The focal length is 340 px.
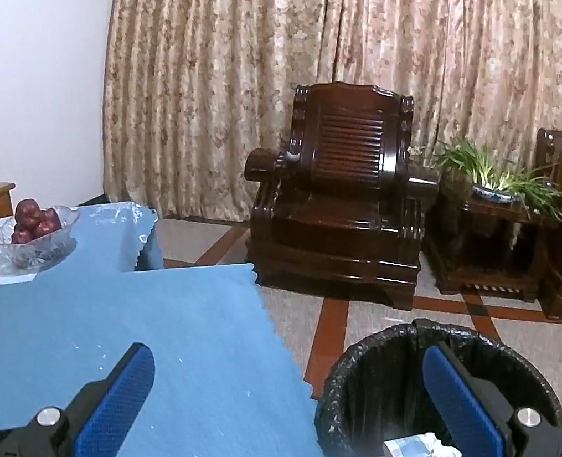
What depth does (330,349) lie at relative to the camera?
1.20 metres

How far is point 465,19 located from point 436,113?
0.72 meters

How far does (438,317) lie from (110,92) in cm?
272.1

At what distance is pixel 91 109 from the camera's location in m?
2.24

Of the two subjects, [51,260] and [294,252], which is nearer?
[51,260]

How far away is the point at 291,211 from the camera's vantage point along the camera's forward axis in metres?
1.55

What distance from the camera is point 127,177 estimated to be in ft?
8.20

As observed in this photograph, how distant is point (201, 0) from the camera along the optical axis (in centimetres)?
199.7

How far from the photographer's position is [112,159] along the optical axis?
98.08 inches

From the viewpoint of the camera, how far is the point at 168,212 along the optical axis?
2.53 m

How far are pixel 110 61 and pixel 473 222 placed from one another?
275.7 centimetres

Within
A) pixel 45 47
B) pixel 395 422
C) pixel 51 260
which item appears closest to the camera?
pixel 395 422

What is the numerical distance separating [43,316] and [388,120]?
6.229 ft

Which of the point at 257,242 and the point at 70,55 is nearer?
the point at 257,242

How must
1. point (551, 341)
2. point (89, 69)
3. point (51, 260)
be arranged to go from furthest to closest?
point (89, 69) → point (551, 341) → point (51, 260)

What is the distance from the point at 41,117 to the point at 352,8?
209.4 cm

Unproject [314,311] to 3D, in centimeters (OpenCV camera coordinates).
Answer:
(14.4, 35.6, 144.5)

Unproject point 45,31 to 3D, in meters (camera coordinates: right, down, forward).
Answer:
(-1.540, -1.332, 1.554)

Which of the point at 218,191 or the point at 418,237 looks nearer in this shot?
the point at 418,237

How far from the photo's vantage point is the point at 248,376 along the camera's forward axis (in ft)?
1.39

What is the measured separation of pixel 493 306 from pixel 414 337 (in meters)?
1.37

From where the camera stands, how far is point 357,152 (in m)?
1.92

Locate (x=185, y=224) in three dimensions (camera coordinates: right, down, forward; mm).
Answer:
(-688, -34, 2390)
